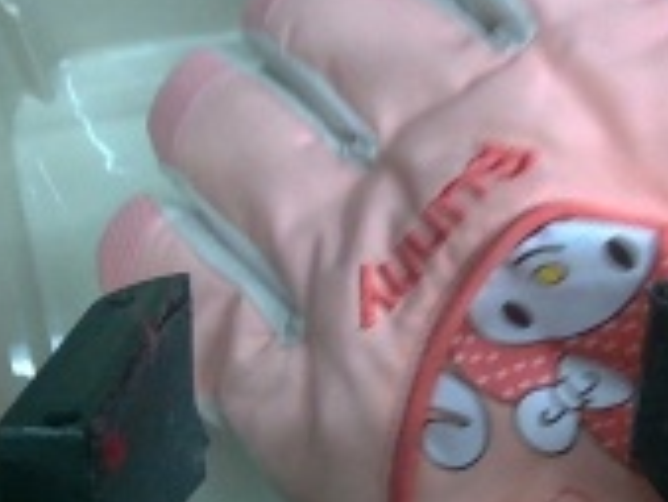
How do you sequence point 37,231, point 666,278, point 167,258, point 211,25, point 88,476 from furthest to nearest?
point 211,25 → point 37,231 → point 167,258 → point 666,278 → point 88,476

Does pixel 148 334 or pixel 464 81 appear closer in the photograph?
pixel 148 334

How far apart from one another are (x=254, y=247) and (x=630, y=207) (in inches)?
2.14

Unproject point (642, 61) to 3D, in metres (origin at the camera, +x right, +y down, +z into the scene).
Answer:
(0.038, -0.023, 0.108)

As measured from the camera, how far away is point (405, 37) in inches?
4.89

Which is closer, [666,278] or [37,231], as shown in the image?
[666,278]

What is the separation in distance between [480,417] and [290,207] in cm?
4.1

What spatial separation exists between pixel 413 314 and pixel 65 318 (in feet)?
0.407

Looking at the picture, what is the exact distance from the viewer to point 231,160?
0.138m

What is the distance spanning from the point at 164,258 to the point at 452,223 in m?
0.059

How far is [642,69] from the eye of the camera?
10.7 cm

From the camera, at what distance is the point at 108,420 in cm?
7.0

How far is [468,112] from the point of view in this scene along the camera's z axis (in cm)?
10.9

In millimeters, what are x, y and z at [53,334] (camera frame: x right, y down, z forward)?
(-66, 20, 201)

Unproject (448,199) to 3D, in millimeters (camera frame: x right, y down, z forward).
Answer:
(14, -6, 103)

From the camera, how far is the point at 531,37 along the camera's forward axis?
113mm

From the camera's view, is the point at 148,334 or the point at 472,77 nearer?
the point at 148,334

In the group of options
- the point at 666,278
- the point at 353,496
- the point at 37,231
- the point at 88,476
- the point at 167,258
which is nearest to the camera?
the point at 88,476

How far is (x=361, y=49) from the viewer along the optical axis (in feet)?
0.419

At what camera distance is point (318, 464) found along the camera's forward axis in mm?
112

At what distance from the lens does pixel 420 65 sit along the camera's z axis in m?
0.119

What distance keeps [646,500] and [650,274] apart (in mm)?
25

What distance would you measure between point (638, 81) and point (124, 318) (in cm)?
6.8
